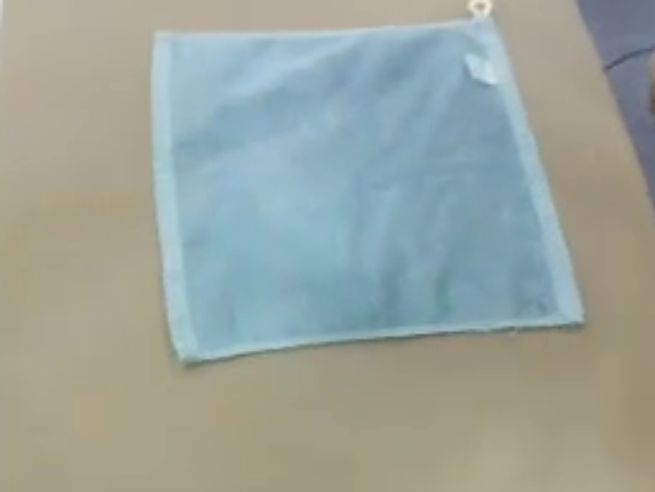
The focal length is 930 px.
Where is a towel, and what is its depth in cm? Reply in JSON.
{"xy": [363, 189], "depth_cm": 78.8}
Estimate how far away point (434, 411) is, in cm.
71.5
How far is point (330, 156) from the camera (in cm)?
79.9
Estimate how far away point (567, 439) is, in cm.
71.3
